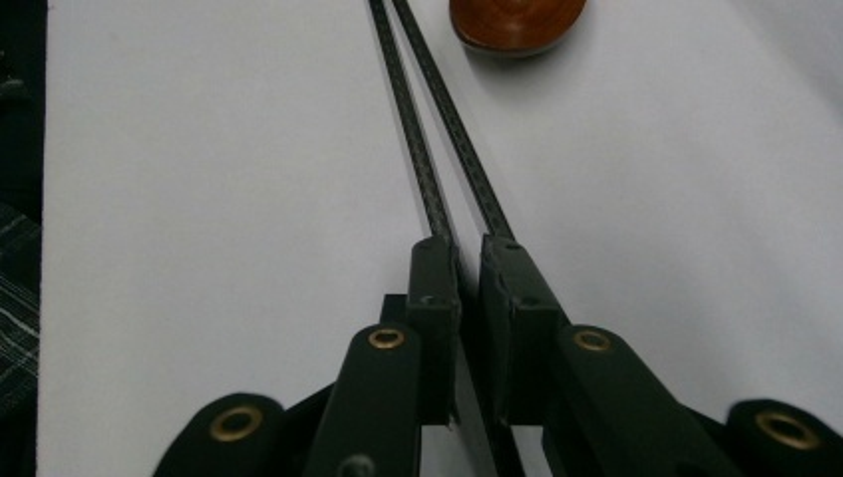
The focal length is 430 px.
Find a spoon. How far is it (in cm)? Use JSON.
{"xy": [502, 26], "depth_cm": 13.4}
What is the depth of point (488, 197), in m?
0.101
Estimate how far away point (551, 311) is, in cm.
6.9
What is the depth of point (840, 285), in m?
0.108
